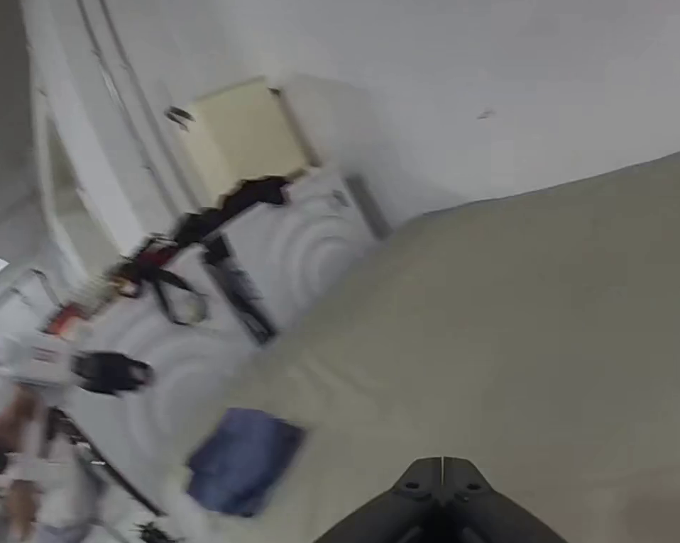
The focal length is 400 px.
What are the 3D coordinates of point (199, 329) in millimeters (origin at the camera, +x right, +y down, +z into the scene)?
(-411, 162, 1135)

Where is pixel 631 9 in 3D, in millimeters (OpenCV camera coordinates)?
(691, -705, 701)

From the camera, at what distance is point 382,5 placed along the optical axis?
3.907 feet

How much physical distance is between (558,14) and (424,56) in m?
0.468

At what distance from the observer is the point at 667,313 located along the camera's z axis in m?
0.361

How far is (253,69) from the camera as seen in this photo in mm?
1767

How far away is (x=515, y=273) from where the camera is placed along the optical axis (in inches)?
26.56

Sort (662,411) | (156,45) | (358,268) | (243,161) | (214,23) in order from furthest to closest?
(156,45), (214,23), (243,161), (358,268), (662,411)

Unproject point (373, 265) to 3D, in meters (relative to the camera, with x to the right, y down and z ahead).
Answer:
(0.100, -0.018, 1.202)

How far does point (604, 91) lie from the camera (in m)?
0.868

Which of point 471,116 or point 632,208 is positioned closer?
point 632,208

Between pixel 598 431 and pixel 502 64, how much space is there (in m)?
1.097

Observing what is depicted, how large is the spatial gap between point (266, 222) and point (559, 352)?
105.5cm

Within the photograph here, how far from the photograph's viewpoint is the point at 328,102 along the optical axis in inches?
62.18

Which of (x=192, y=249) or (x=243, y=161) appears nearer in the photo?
(x=192, y=249)

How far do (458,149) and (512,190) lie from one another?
0.771 feet

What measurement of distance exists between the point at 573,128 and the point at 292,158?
1.109 meters

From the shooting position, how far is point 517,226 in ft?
2.879

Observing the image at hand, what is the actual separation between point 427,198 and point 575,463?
1.295m

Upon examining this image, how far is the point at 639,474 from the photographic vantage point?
0.239m

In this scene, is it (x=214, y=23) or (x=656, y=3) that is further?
(x=214, y=23)

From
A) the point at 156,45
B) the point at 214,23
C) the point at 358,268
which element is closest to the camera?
the point at 358,268

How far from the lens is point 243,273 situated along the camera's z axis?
1259mm
